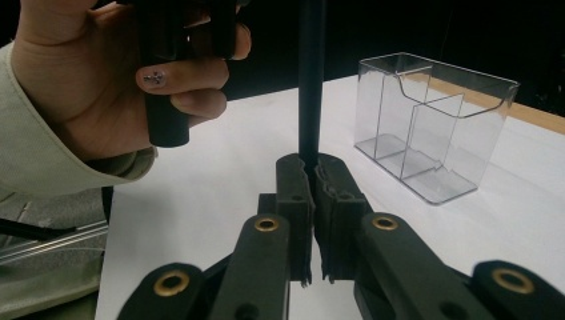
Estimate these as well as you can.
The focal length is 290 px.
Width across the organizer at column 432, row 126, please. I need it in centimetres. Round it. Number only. 13
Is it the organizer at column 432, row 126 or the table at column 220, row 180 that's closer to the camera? organizer
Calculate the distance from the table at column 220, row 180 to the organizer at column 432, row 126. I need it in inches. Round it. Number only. 8
